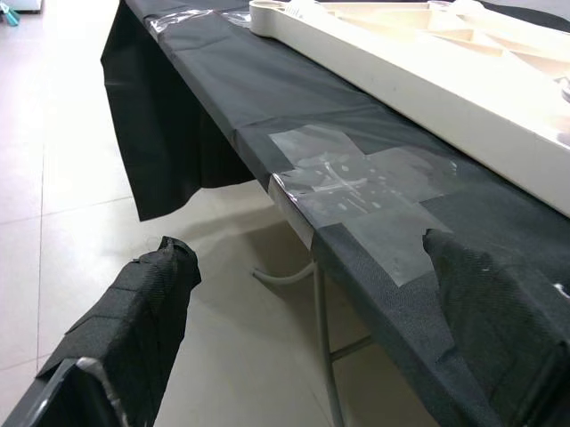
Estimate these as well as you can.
The camera sees the point at (351,73) at a depth of 37.5cm.
The range from the camera to the point at (530,310) is 6.5cm.
The depth of the point at (249,42) is 46.3cm.
Taking depth into account, the point at (443,222) and the point at (249,42) are 36.7cm apart.
The vector from the point at (115,347) to the point at (530,310) has a length of 7.5cm.
The camera sees the point at (533,244) at a depth of 20.2cm.
Weighing the point at (502,282) against the point at (443,222) for camera distance, the nearer is the point at (502,282).
